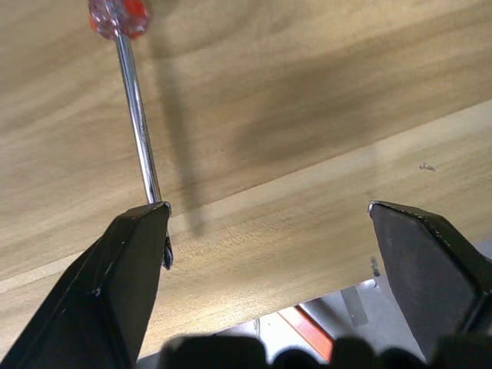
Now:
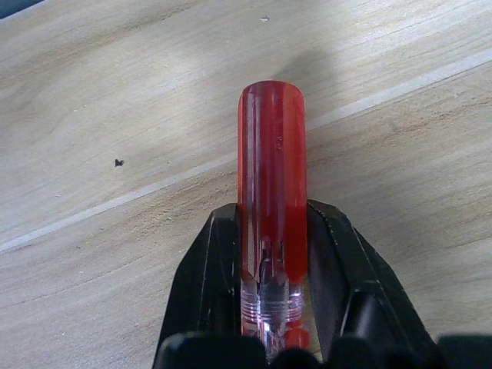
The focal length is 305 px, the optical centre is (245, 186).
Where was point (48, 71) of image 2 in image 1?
out of view
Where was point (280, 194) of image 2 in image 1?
out of view
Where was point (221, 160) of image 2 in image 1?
out of view
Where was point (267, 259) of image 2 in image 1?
out of view
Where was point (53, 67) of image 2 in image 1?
out of view
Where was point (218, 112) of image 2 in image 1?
out of view
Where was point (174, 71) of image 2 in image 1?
out of view
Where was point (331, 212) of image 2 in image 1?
on the gripper
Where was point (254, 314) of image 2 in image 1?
out of view
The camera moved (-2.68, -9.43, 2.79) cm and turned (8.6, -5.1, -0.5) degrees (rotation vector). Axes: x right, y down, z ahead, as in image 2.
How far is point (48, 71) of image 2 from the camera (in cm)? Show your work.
In image 1: out of view, so can't triangulate
Estimated depth: about 13.5 cm
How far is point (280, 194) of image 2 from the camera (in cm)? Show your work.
In image 1: out of view, so can't triangulate
Estimated depth: about 9.2 cm
